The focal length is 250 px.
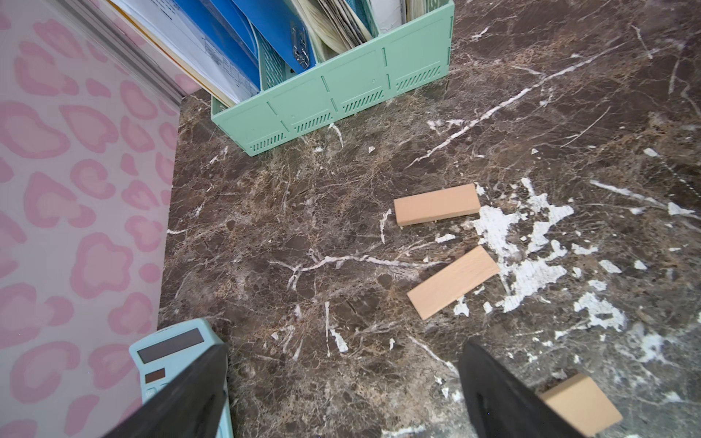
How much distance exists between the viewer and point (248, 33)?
0.33 m

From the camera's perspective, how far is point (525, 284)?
24.1 centimetres

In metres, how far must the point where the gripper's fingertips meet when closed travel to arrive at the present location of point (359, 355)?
0.19

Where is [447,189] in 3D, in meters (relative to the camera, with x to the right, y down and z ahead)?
(0.120, -0.031, 0.281)

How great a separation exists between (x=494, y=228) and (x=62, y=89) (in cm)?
63.1

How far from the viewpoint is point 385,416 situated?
0.794ft

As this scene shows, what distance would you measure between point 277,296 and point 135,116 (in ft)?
1.45

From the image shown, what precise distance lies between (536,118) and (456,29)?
0.601 ft

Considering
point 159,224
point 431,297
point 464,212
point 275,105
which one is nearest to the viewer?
point 431,297

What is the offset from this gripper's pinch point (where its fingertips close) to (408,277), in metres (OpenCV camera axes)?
(0.074, 0.012, 0.183)

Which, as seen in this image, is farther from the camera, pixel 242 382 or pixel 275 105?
pixel 275 105

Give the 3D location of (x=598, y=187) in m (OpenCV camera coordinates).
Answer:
(0.258, -0.030, 0.247)

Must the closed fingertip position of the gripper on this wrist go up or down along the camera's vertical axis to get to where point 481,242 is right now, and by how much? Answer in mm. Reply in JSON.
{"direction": "up", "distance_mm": 26}

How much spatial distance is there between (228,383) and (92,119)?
44.4 centimetres

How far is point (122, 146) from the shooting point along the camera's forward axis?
0.43m

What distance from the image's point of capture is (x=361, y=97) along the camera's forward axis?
1.149 ft

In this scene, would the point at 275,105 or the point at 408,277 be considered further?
the point at 275,105

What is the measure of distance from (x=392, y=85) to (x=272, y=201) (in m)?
0.23

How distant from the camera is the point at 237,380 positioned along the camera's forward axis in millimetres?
300

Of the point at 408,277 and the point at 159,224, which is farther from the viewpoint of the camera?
the point at 159,224

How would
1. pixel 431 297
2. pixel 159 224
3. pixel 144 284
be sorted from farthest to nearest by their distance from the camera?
pixel 159 224
pixel 144 284
pixel 431 297

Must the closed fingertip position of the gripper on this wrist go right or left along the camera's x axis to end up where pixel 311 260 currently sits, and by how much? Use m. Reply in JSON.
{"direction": "left", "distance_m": 0.042}

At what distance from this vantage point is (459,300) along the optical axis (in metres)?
0.26

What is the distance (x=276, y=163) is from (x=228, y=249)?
0.14 m

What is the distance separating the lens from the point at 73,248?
1.105 ft

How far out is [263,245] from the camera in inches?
13.84

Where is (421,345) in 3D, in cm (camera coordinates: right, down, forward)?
(8.1, 12.2, 25.2)
